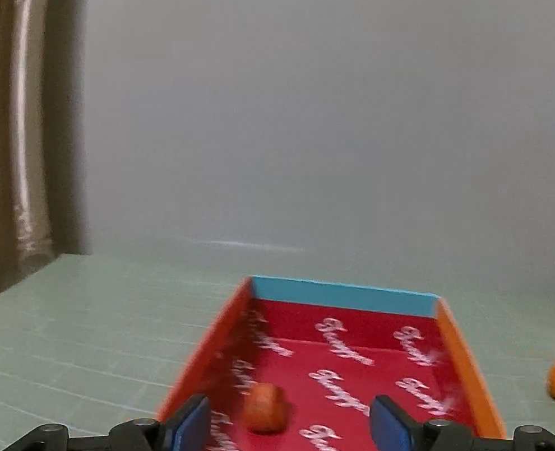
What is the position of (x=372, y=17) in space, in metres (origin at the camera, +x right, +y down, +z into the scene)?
(0.119, -0.278, 0.491)

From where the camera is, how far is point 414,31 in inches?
19.05

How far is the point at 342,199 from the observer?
0.547 meters

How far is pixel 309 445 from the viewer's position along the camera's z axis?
8.92 inches

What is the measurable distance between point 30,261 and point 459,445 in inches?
25.75

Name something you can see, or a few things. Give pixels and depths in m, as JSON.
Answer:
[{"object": "red box", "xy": [470, 370], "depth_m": 0.227}]

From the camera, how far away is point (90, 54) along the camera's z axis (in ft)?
1.894

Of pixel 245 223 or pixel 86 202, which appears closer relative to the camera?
pixel 245 223

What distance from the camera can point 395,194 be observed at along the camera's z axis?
1.742 feet

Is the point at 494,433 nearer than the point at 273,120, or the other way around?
the point at 494,433

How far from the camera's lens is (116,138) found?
0.597m

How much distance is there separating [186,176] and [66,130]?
23.3 centimetres

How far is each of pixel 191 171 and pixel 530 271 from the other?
1.624 ft

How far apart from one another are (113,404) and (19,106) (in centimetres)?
49.4

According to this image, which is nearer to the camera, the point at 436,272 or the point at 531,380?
the point at 531,380

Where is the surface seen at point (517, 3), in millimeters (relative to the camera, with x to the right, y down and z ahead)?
(311, -319, 440)

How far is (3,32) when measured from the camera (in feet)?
1.648

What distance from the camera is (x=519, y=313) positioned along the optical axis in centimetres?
43.5
